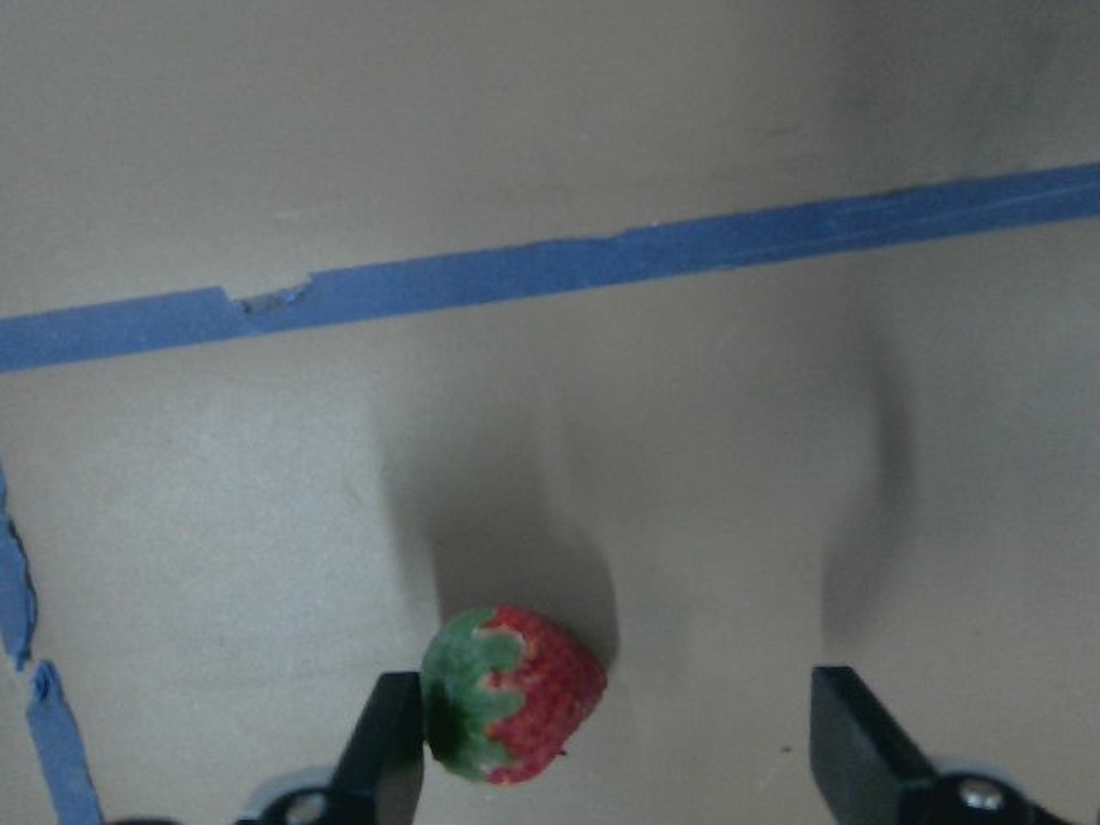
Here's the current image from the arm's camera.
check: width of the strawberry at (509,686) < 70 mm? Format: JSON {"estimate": true}
